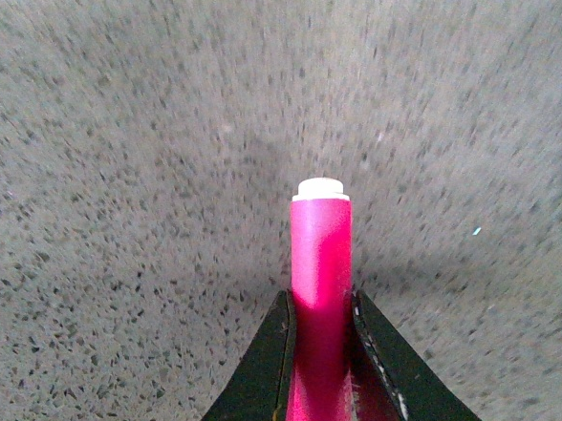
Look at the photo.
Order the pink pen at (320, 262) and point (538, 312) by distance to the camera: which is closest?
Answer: pink pen at (320, 262)
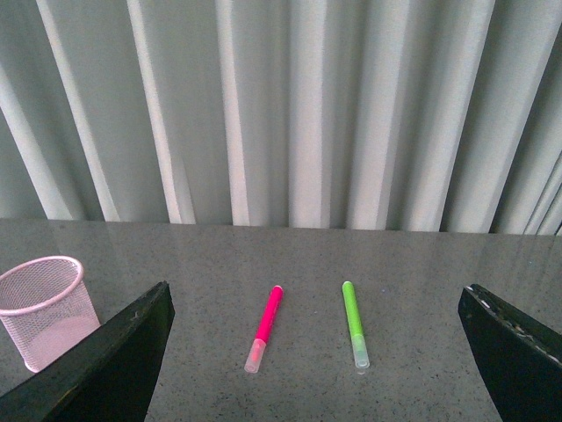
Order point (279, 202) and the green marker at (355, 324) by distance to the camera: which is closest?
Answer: green marker at (355, 324)
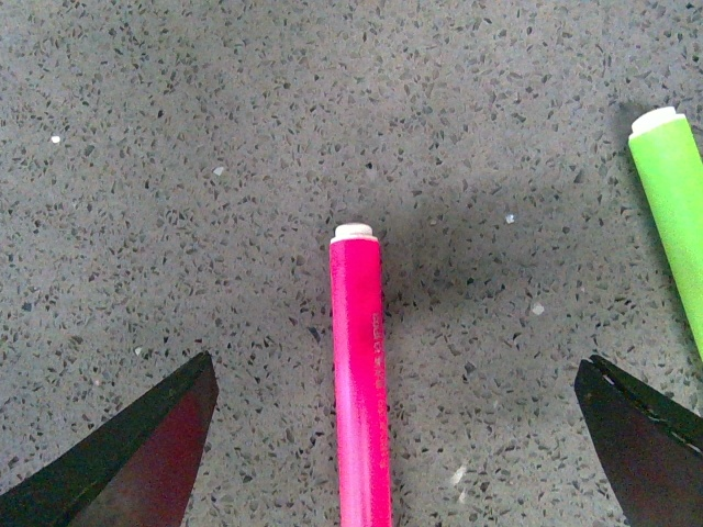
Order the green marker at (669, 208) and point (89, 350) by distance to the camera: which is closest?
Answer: green marker at (669, 208)
